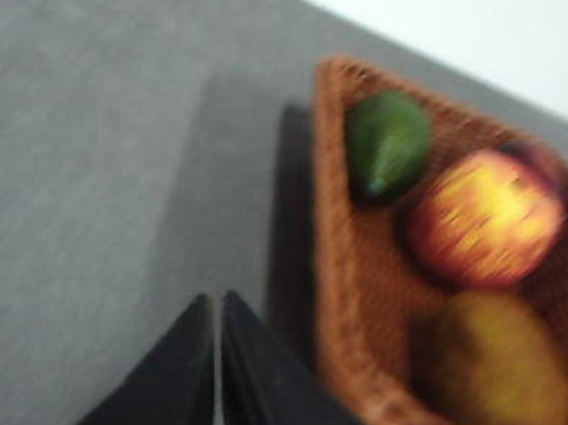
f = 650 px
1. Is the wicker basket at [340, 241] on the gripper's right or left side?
Right.
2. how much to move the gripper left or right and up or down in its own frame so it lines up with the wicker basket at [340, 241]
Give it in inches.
2.0 in right / 2.3 in down.
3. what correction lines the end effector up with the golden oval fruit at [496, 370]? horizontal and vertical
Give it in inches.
4.3 in right / 4.0 in down.
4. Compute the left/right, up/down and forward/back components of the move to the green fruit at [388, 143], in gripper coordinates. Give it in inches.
3.8 in right / 2.2 in down / 9.9 in forward.
